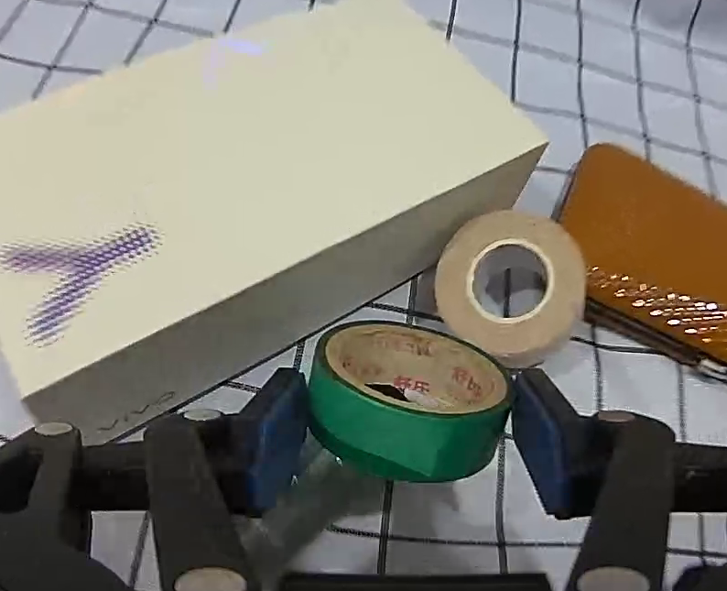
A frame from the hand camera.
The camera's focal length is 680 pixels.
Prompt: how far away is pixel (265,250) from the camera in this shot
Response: Somewhere near 17.6 centimeters.

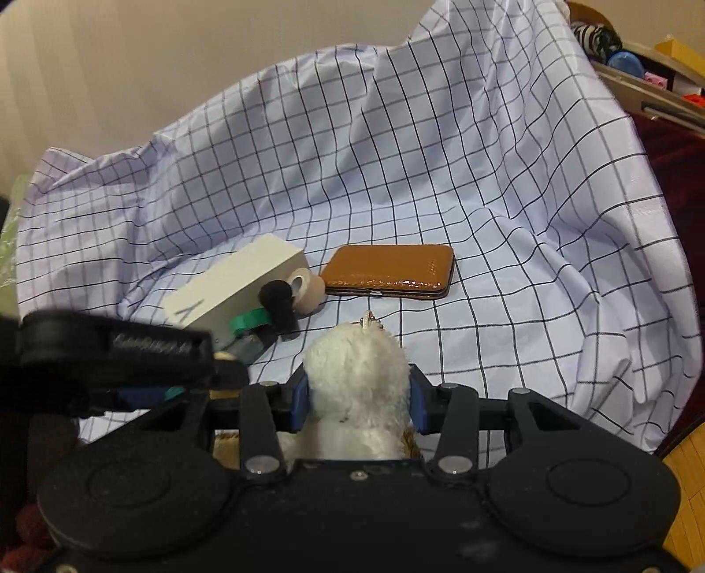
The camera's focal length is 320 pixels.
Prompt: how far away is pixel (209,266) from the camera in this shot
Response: Somewhere near 51.8 centimeters.

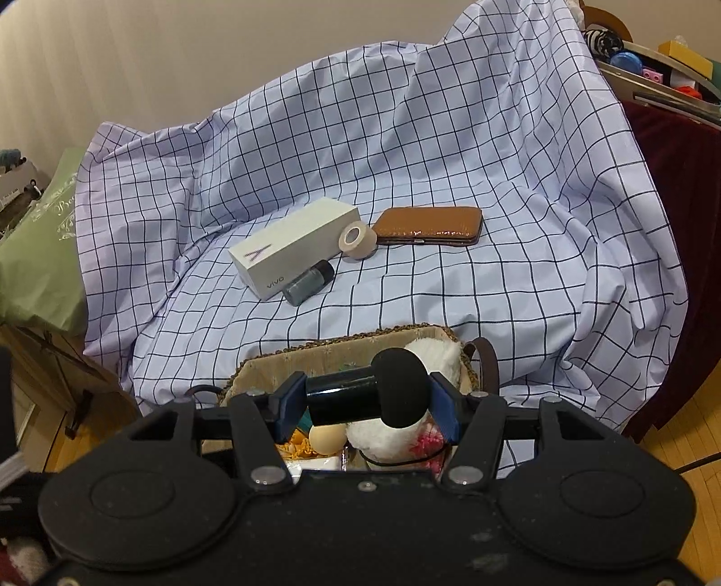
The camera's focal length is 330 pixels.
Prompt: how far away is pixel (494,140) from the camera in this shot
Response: Somewhere near 51.4 centimeters.

